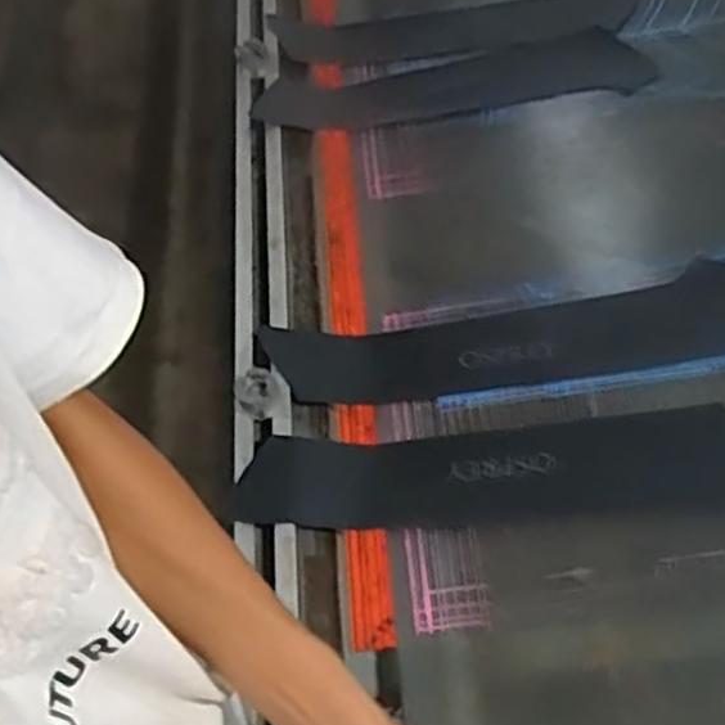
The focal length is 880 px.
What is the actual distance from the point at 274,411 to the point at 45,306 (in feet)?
1.339

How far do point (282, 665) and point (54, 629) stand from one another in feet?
0.444

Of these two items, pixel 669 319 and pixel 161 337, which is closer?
pixel 669 319

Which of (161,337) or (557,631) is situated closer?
(557,631)

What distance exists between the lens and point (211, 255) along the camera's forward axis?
2126 mm

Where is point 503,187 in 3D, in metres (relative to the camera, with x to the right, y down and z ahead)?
(0.148, -0.181, 0.924)

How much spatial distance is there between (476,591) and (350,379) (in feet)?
0.775

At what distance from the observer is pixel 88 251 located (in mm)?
412

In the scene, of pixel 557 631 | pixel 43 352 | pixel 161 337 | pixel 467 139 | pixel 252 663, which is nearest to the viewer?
pixel 43 352

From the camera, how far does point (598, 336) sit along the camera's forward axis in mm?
809

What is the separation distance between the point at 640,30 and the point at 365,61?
336 mm

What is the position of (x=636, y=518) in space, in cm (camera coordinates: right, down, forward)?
(22.3, 12.7, 69.4)

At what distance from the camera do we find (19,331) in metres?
0.371

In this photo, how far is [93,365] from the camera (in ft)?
1.374

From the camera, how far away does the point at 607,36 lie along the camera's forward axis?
1.054 meters

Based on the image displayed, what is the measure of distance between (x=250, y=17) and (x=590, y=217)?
509mm

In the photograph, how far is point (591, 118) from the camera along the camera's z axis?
37.81 inches

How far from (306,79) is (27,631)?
86.0 centimetres

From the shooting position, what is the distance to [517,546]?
70.4 centimetres

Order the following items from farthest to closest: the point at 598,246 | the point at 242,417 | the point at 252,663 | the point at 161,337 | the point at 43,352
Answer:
the point at 161,337
the point at 598,246
the point at 242,417
the point at 252,663
the point at 43,352

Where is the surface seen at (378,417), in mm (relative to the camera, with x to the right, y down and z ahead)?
(16, 51, 807)

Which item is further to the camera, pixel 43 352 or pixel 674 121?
pixel 674 121

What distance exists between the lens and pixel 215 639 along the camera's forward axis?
1.509 ft
